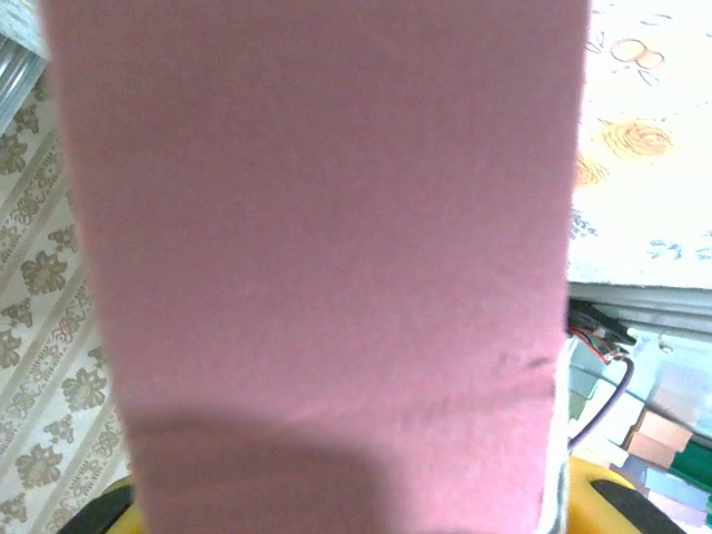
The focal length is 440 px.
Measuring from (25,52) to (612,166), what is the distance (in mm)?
826

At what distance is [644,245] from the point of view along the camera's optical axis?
21.6cm

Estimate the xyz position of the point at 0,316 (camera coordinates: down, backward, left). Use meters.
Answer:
(0.078, -0.668, 0.559)

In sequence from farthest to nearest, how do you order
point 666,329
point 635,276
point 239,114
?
point 666,329 → point 635,276 → point 239,114

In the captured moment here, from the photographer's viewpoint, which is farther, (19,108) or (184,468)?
(19,108)

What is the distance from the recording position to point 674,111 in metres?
0.127

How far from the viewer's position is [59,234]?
68.3cm

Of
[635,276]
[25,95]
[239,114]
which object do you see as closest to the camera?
[239,114]

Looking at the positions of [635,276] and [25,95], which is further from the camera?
[25,95]

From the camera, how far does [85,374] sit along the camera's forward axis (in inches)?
27.17

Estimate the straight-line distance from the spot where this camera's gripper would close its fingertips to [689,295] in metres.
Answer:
0.243

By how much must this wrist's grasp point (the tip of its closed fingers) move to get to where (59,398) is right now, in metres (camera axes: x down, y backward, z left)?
(0.175, -0.590, 0.478)

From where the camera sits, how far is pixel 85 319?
69.0cm

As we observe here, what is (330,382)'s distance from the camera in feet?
0.162

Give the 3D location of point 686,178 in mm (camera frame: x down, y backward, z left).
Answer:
(-31, -153, -117)

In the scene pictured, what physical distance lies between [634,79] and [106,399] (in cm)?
79.9

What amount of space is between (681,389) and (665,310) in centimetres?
27.7

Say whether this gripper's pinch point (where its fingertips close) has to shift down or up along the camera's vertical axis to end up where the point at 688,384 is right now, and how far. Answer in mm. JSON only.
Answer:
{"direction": "down", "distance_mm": 87}

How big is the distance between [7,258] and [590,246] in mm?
801

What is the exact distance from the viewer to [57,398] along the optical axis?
26.89 inches

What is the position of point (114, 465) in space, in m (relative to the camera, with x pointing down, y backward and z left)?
(0.323, -0.697, 0.398)

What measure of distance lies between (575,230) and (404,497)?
0.230 meters

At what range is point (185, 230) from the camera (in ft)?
0.148

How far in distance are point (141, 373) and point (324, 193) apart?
2.8 centimetres

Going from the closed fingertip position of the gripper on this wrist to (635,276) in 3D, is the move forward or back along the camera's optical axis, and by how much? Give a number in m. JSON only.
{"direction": "forward", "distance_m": 0.166}

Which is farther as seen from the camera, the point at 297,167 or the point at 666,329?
the point at 666,329

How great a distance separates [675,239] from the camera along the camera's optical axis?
196 millimetres
